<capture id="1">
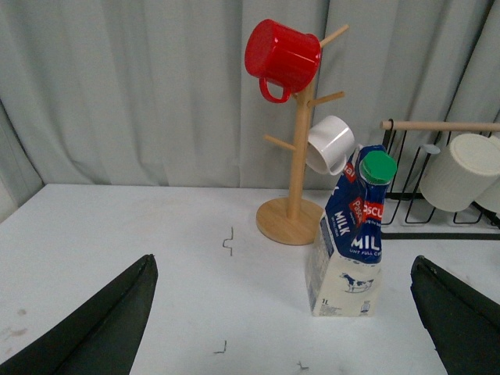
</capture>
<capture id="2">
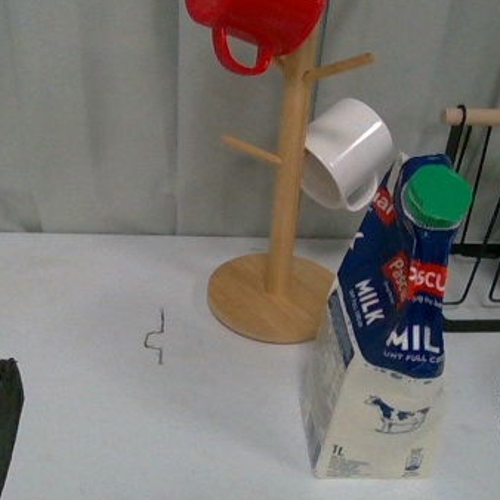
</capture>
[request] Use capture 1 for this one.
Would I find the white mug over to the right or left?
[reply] Right.
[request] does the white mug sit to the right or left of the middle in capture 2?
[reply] Right.
